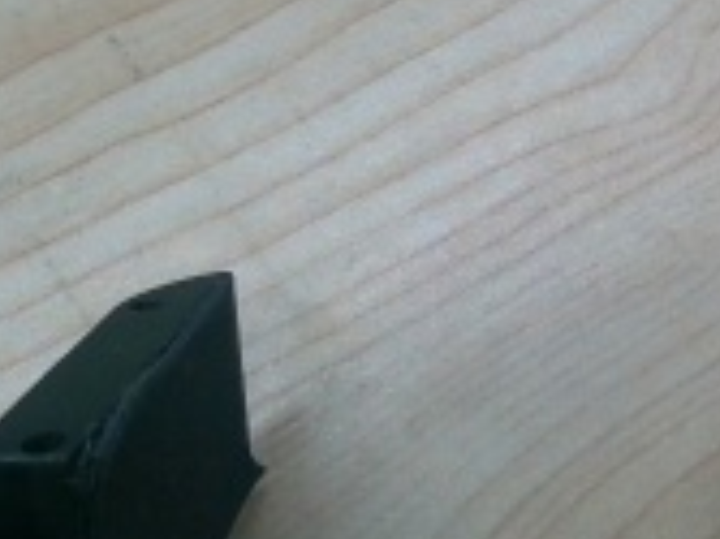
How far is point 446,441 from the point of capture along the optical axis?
10.7cm

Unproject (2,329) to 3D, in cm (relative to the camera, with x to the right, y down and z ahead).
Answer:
(-4.3, 0.8, 12.0)

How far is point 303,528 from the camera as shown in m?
0.104

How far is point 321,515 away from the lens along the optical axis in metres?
0.104

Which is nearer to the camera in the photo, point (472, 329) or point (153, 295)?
point (153, 295)

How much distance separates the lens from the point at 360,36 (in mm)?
138

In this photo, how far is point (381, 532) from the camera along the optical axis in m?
0.102

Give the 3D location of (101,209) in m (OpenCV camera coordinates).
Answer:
(-0.033, -0.008, 0.128)

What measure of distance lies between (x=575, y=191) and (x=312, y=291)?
0.120 feet

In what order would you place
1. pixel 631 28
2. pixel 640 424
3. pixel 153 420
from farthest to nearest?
pixel 631 28 → pixel 640 424 → pixel 153 420

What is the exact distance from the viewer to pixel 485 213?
0.121m

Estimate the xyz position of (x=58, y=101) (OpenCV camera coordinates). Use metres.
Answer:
(-0.041, -0.023, 0.138)

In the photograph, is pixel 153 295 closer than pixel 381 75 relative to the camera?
Yes

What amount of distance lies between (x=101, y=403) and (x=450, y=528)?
46 mm

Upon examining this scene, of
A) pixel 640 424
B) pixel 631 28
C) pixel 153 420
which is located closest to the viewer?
pixel 153 420

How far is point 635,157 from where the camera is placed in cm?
12.3

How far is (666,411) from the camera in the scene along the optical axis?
0.345ft

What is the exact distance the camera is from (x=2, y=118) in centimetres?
13.7

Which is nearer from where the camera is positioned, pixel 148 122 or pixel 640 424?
pixel 640 424

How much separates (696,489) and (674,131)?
5.0 cm

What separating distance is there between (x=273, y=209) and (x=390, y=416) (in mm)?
33
